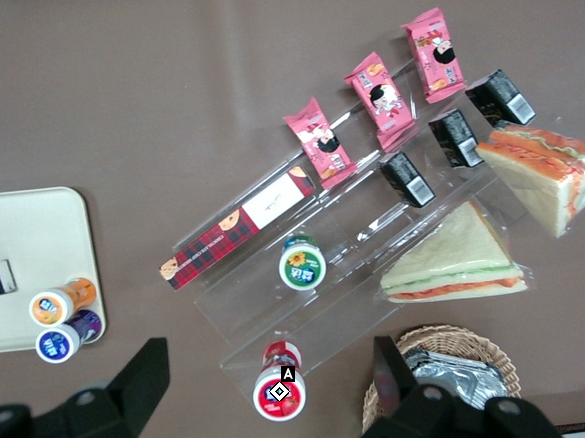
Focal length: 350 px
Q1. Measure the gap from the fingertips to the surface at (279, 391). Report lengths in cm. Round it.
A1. 25 cm

